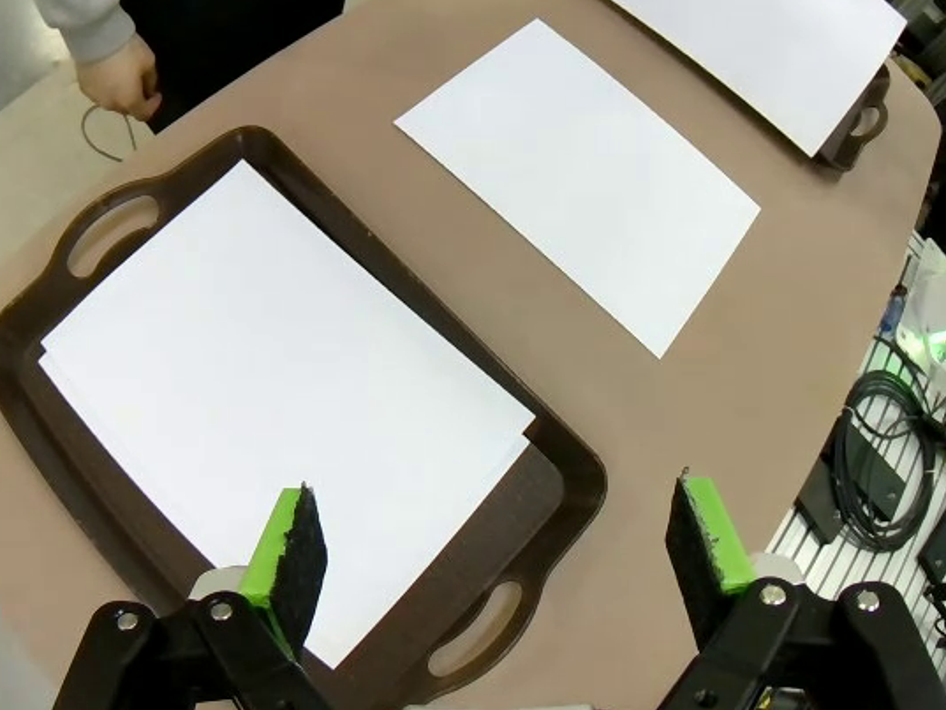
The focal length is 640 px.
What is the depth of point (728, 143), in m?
0.610
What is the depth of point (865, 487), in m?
0.657
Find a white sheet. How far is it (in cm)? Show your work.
Position in the image: (545, 136)
Opposite edges: (469, 68), (711, 283)
Size in the image = √((711 - 469)² + (283 - 68)²) = 324 px
Actual size ≈ 29.5 cm
Distance from the camera = focal length · actual size / size in the image = 640 · 29.5 / 324 = 58.3 cm
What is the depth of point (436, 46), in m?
0.564
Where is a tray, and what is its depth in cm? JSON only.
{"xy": [545, 501], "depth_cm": 43.6}
